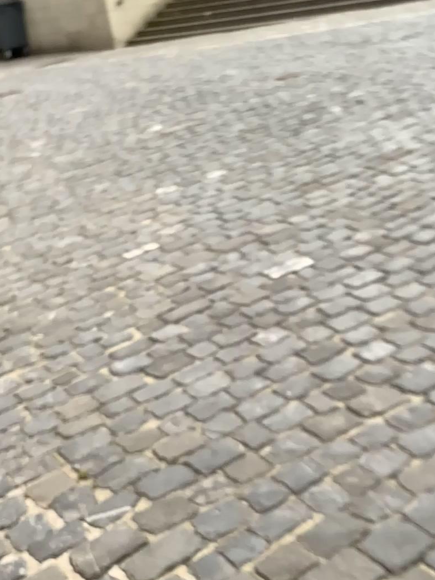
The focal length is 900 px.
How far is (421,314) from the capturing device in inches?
126

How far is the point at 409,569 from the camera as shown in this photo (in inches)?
78.5

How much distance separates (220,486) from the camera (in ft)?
8.02

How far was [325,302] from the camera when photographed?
11.4ft

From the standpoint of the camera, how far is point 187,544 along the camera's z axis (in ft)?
7.32

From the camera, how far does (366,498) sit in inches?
89.5

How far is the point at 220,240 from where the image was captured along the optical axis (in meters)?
4.46

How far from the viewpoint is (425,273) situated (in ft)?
11.7

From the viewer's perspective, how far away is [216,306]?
11.9 ft

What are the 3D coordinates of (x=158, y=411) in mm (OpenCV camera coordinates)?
(-193, 394, 2909)
